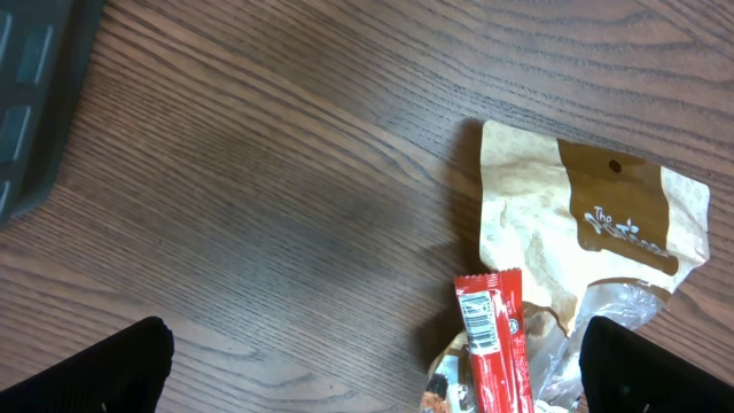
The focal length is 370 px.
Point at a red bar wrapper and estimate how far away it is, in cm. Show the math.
Location: (487, 291)
Edge pixels: (469, 346), (525, 341)
Size in the image = sqrt((525 - 469)^2 + (346 - 341)^2) = 56 px
True size ≈ 2.9 cm
Distance = focal length * true size / size in the image = 370 * 2.9 / 56 = 19.2 cm
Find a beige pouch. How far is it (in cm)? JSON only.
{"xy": [594, 213], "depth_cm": 18.7}
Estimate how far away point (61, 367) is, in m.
0.07
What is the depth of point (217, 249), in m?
0.22
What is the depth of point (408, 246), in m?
0.23
